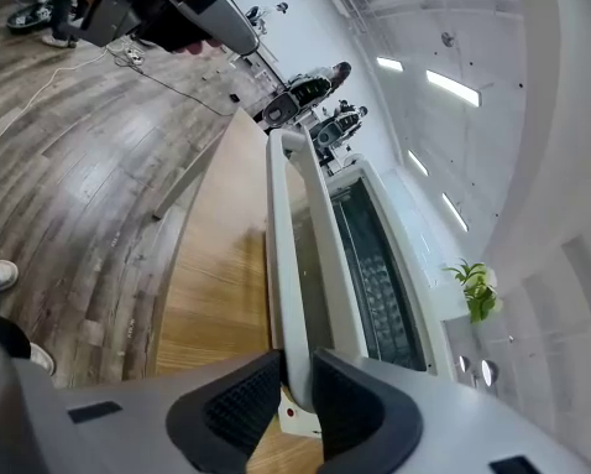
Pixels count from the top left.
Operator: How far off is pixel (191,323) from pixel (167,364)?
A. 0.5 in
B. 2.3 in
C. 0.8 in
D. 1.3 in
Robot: B. 2.3 in
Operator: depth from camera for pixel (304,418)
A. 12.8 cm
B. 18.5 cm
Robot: B. 18.5 cm
